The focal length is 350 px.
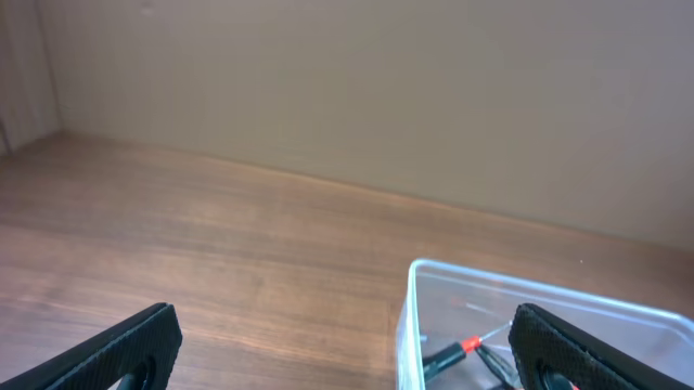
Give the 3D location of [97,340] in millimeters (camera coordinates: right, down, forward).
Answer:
(-50, 29, 70)

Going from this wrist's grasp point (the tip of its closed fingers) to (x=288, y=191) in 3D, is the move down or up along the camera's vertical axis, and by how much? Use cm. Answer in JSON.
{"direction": "up", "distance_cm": 4.2}

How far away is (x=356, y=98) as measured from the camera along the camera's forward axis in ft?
1.989

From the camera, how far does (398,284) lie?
0.479 meters

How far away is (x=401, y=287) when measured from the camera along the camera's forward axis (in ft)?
1.555

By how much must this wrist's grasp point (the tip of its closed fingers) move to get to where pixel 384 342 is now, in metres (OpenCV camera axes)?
(0.042, 0.132, 0.299)

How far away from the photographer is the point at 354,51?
0.566m

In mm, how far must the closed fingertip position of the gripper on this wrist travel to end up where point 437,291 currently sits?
308

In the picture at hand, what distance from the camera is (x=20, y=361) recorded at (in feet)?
1.003

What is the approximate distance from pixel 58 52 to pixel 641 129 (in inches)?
39.81

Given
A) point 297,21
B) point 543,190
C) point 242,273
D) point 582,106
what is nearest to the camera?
point 242,273

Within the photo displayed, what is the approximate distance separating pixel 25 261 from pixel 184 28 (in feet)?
1.305

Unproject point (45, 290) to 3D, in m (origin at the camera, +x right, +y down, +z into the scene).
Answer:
(-0.319, 0.100, 0.367)

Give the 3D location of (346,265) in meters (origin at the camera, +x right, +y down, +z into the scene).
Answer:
(-0.002, 0.098, 0.491)

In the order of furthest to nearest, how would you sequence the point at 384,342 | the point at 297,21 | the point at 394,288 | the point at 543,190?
1. the point at 543,190
2. the point at 297,21
3. the point at 394,288
4. the point at 384,342

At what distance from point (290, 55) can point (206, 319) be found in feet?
1.371

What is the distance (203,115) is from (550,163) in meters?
0.642

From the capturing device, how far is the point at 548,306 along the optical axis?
383 millimetres

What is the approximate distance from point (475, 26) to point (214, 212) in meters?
0.490

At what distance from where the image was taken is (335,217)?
23.10 inches

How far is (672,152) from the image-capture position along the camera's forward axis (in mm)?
618

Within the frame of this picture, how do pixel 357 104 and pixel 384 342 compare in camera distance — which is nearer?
pixel 384 342

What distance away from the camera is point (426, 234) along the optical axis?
0.594m

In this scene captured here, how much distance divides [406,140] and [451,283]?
0.330m

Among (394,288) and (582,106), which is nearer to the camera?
(394,288)

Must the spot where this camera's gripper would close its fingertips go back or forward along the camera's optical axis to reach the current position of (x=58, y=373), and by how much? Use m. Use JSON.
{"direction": "back", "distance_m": 0.036}

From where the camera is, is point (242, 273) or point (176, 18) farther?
point (176, 18)
